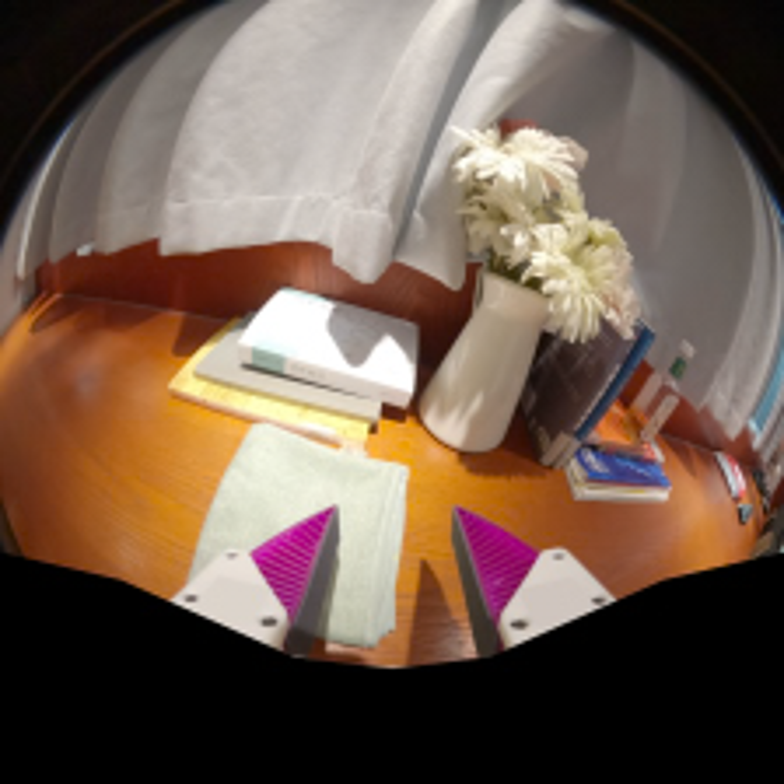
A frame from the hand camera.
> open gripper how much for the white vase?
9.4cm
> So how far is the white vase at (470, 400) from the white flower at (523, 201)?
22.9cm
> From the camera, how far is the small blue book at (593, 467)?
37.5cm
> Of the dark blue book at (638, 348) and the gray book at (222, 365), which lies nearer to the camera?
the dark blue book
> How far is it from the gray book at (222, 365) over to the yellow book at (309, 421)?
14.8cm
